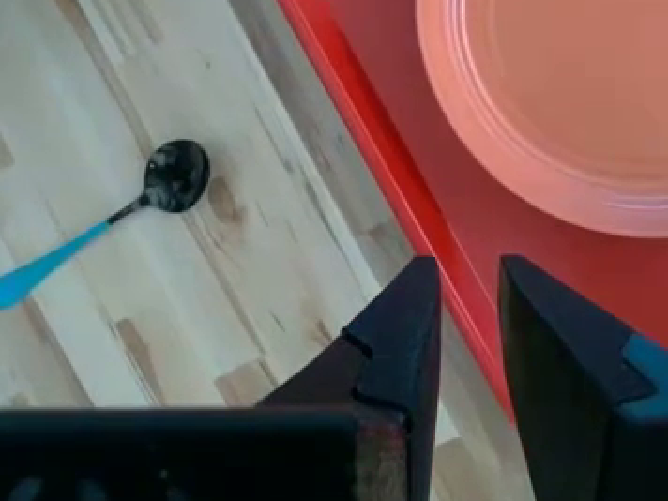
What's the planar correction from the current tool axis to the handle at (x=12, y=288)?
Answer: Left: 0.289 m / down: 0.162 m
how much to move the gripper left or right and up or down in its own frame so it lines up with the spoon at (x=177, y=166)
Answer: Left: 0.156 m / down: 0.069 m
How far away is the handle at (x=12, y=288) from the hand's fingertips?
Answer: Around 0.424 m
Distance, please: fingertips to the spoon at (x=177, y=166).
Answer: Around 0.304 m
